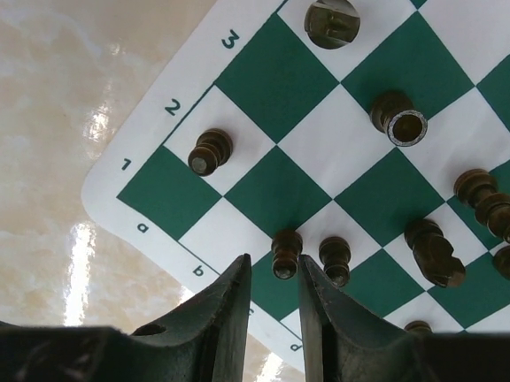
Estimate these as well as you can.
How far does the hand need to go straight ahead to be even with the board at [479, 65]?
2 inches ahead.
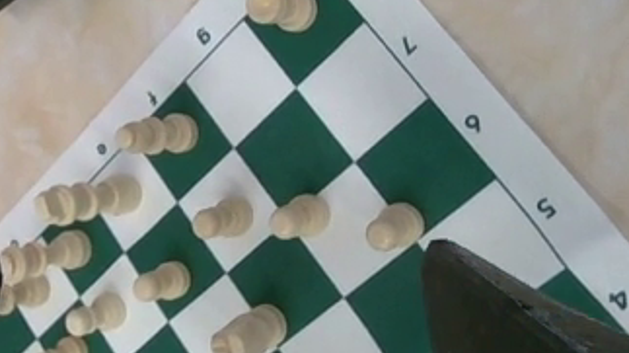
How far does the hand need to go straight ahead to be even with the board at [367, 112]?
4 inches ahead.
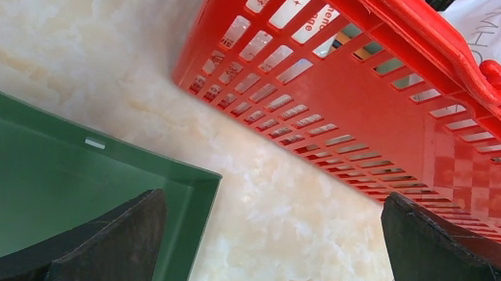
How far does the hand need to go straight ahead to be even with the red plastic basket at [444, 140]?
3 inches ahead.
